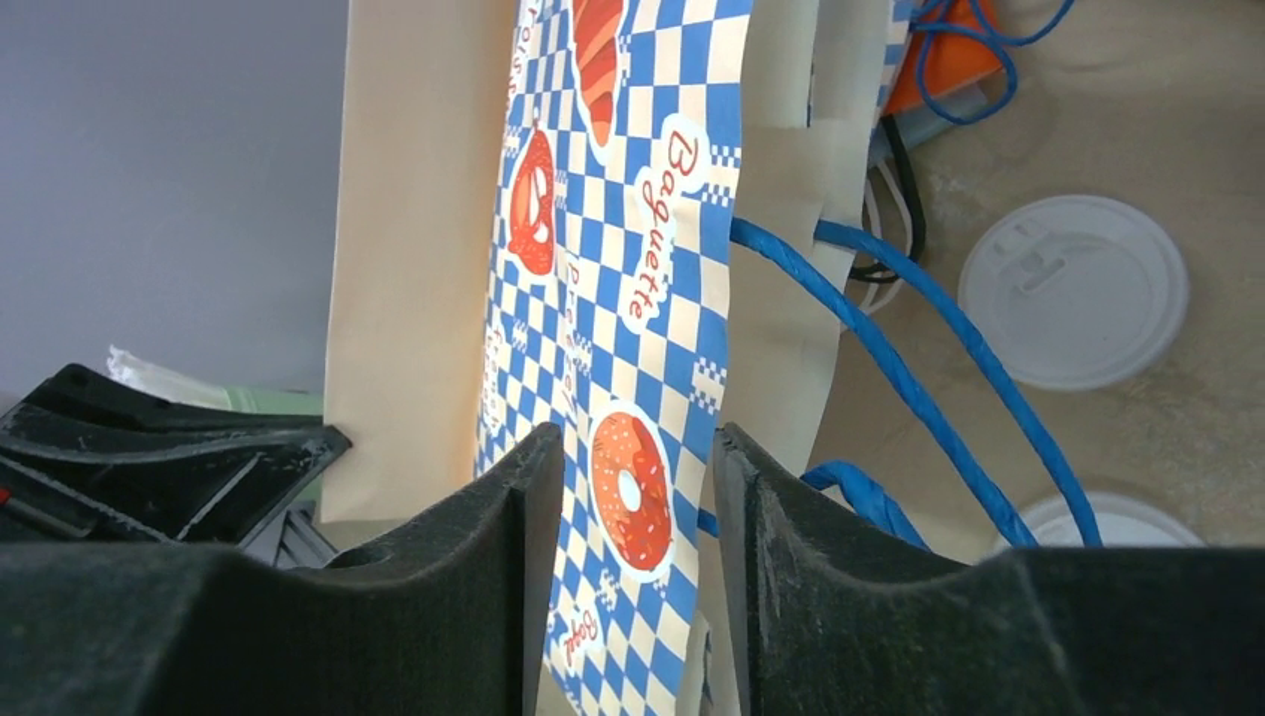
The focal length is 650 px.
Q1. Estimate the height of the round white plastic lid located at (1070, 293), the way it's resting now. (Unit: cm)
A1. 3.5

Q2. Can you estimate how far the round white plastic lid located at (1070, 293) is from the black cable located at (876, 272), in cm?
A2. 9.2

